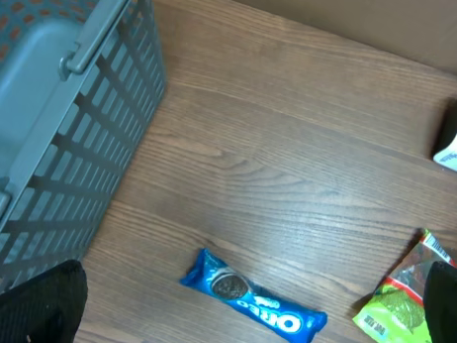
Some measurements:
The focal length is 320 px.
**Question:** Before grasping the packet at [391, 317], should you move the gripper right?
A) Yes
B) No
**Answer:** A

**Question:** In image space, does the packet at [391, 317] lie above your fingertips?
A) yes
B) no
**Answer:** B

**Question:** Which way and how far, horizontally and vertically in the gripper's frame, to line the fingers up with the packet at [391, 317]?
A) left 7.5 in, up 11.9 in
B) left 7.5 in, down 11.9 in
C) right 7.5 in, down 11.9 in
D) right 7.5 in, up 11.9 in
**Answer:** C

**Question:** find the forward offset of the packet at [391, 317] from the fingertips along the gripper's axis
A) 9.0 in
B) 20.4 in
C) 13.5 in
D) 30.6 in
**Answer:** A

